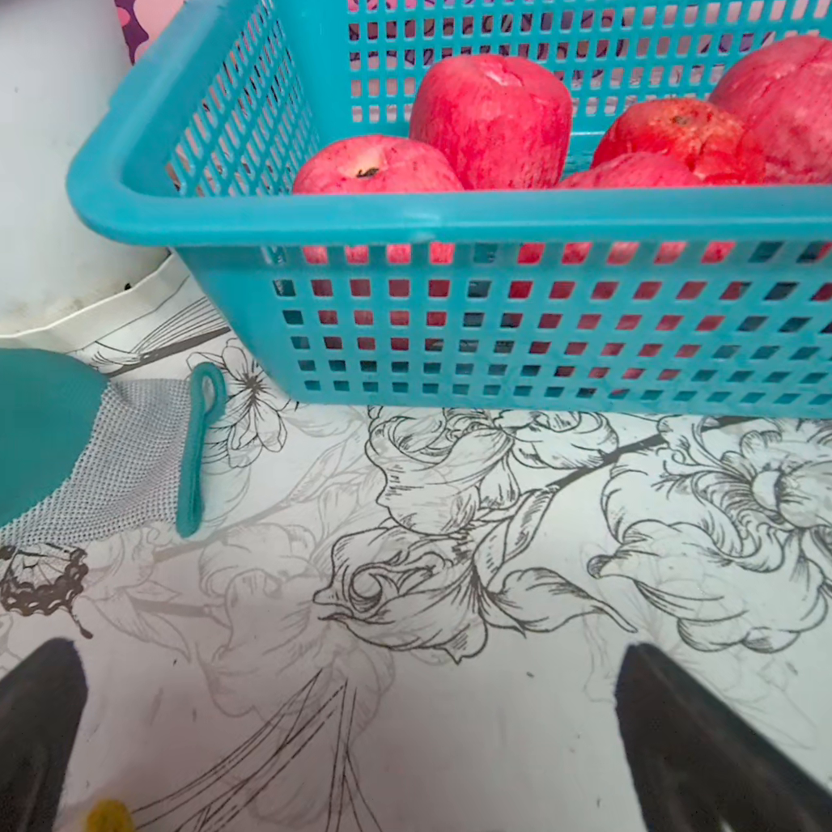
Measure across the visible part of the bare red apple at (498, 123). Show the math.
True size ≈ 6.8 cm
Edge pixels: (411, 114), (570, 131)
Apparent size = √((570 − 411)² + (131 − 114)²) = 160 px
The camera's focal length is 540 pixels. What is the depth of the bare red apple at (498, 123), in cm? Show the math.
Distance from the camera = focal length × true size ÷ apparent size = 540 × 6.8 ÷ 160 = 22.9 cm
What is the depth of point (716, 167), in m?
0.198
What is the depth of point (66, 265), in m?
0.223
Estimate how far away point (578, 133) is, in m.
0.324
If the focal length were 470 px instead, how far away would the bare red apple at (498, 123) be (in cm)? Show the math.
Distance from the camera = focal length × true size ÷ apparent size = 470 × 6.8 ÷ 160 = 20.0 cm
